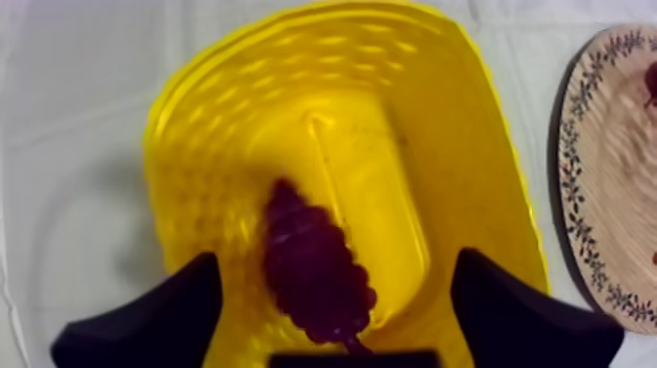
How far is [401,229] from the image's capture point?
11.43 inches

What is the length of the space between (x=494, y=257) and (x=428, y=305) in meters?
0.078

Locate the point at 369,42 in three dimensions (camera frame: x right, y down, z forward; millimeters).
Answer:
(26, -93, 231)

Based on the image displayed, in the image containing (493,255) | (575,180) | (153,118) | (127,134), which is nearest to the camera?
(153,118)

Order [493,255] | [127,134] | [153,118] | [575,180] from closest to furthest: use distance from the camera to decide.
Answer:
[153,118] < [493,255] < [575,180] < [127,134]

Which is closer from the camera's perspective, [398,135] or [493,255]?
[493,255]

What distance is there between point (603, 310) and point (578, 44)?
25.6 centimetres

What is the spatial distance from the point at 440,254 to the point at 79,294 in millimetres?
332

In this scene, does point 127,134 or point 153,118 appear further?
point 127,134

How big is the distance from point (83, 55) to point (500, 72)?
405 mm

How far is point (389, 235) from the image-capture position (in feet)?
0.952

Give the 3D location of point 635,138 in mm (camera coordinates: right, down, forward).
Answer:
(307, -48, 283)

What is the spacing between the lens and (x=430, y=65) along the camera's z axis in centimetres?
22.5

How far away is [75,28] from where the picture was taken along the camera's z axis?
0.316 m

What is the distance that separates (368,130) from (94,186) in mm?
253

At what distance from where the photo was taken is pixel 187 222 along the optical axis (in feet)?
0.676

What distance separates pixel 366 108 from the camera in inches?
11.65

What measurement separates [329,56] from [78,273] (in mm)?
300

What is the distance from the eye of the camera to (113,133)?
0.305m

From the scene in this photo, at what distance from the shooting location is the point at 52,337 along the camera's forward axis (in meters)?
0.294

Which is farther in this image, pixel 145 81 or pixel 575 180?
pixel 145 81

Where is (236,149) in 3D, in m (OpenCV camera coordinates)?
(-0.071, -0.029, 0.286)

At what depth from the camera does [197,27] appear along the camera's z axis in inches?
12.14
